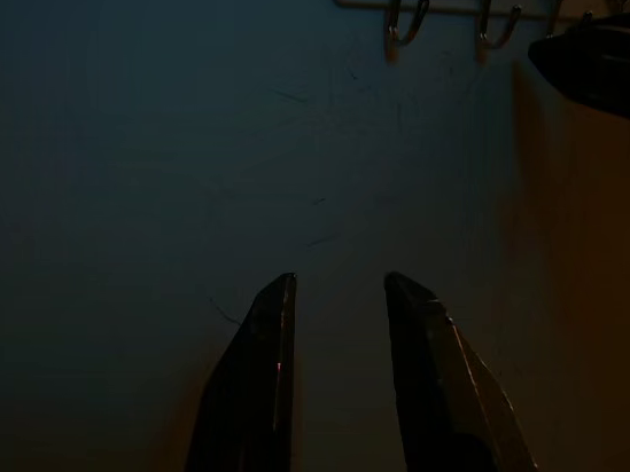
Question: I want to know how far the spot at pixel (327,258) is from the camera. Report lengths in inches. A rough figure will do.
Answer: Close to 7 inches.

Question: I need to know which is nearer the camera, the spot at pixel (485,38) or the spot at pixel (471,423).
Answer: The spot at pixel (471,423) is the nearer one.

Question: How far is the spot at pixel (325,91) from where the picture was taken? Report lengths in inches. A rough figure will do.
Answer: Around 7 inches.

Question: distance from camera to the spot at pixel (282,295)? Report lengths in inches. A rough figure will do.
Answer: Roughly 4 inches from the viewpoint.

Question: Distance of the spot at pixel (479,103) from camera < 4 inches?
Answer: no

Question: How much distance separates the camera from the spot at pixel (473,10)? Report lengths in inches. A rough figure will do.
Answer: That's 8 inches.

